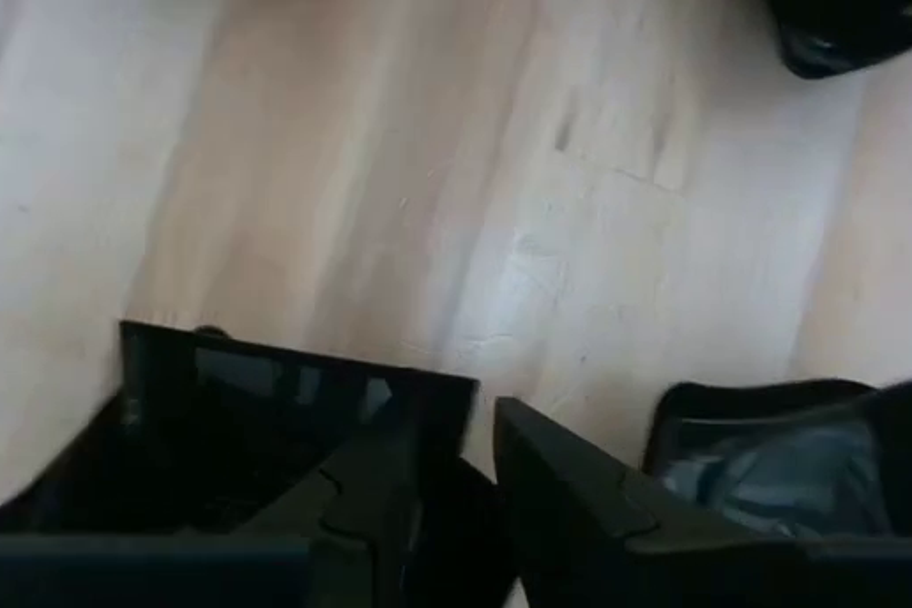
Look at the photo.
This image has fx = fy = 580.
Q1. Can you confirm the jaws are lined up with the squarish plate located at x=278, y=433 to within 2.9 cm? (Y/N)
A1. N

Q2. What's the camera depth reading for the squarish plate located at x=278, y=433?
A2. 12.9 cm

